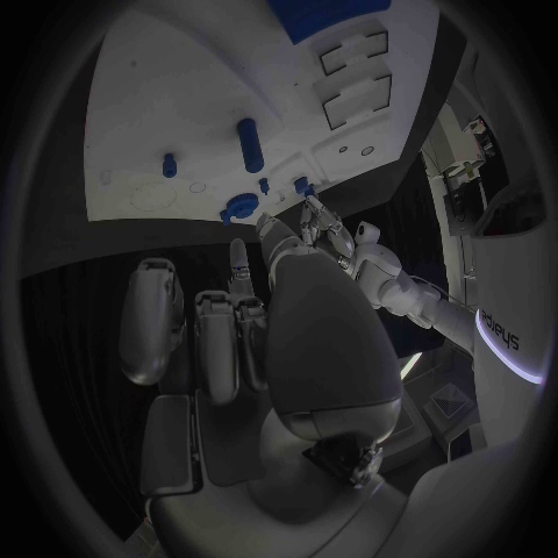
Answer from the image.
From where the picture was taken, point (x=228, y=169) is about 16.8 centimetres away.
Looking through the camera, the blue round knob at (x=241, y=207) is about 27.3 centimetres away.
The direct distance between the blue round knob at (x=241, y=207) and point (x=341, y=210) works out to 45.8 centimetres.
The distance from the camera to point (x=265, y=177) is 23.3 centimetres.
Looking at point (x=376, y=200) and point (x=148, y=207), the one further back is point (x=376, y=200).
